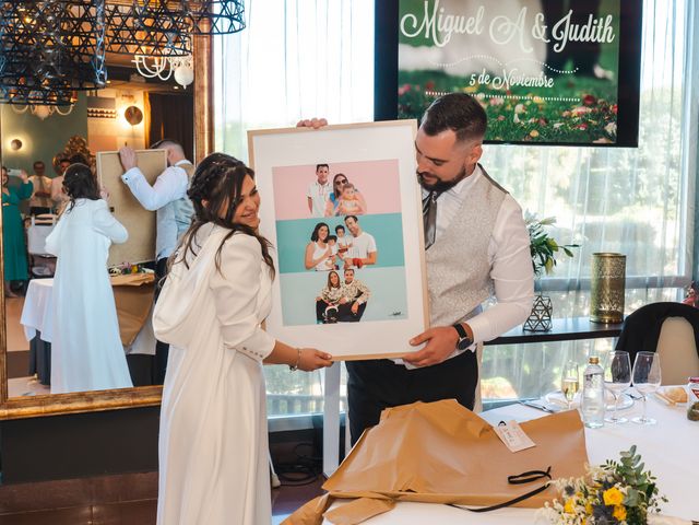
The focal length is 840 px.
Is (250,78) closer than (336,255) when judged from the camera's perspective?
No

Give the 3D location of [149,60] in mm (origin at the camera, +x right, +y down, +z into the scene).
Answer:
(-882, -887, 3705)

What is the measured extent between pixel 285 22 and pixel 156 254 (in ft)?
4.44

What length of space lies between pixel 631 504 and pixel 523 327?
308cm

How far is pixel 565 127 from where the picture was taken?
453cm

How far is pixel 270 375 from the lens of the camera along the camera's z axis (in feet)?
14.5

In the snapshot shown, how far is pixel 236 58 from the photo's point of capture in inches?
163

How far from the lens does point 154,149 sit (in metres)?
3.75

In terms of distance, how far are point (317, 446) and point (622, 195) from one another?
7.38 ft

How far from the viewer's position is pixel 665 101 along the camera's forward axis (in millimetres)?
4816

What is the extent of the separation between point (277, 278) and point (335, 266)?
17 centimetres

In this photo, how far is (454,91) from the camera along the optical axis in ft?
14.1

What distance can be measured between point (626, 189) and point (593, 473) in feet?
12.4

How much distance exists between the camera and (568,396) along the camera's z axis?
2.52m

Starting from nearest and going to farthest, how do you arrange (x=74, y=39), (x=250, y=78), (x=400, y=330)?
1. (x=400, y=330)
2. (x=74, y=39)
3. (x=250, y=78)

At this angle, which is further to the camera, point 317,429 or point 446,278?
point 317,429

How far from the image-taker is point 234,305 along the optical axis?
2426mm

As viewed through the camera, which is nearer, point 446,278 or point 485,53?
point 446,278

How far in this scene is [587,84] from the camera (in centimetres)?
453

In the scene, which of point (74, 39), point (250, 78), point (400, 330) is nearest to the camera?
point (400, 330)

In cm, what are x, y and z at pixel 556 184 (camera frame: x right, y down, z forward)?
(117, -44, 476)

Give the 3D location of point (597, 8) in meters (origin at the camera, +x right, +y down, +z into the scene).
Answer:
(1.32, -1.35, 4.48)

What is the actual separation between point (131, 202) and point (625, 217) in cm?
280
